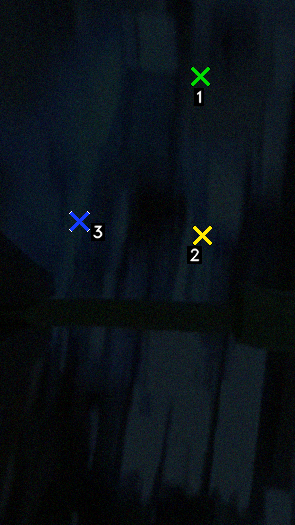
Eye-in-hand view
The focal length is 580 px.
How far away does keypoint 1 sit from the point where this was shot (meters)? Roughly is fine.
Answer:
4.3 m
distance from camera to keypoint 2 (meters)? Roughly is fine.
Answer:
4.5 m
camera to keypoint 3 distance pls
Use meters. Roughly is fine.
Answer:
4.5 m
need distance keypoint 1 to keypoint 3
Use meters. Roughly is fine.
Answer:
1.4 m
